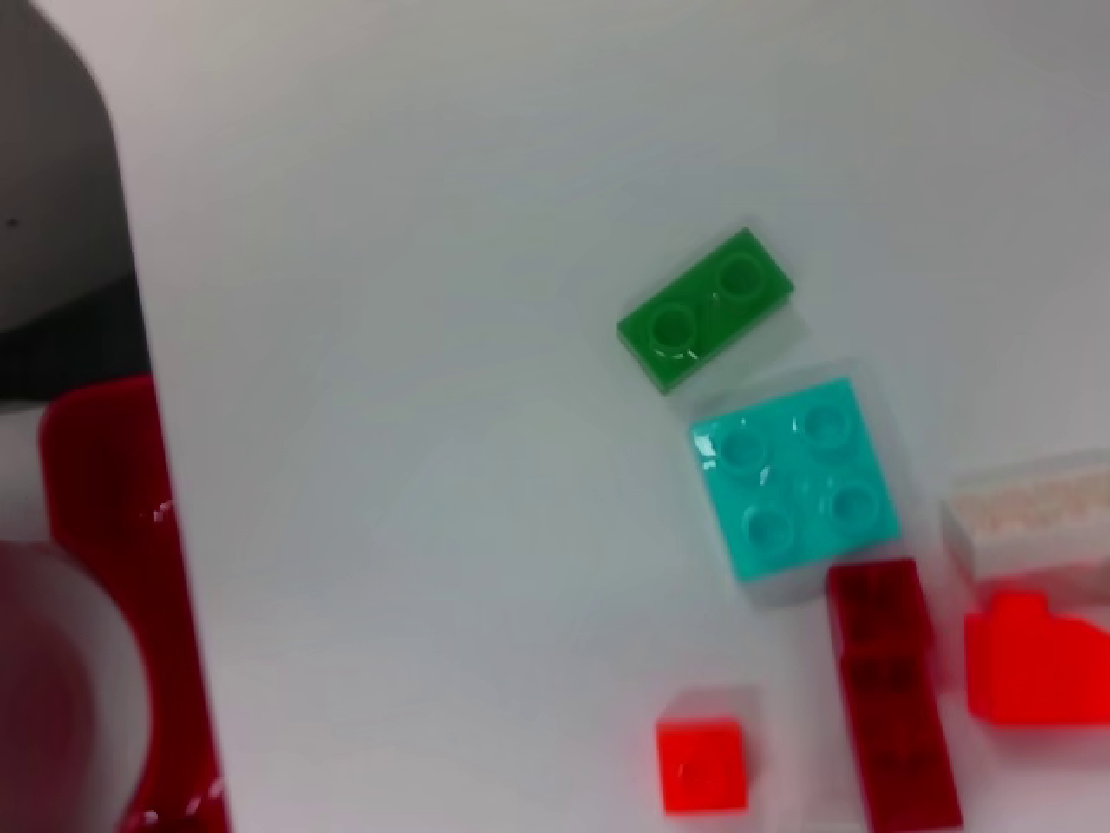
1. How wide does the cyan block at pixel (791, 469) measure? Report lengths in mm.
31
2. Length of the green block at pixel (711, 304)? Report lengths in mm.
31
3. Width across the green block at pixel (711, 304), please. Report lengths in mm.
15
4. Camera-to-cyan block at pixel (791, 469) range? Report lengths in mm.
196
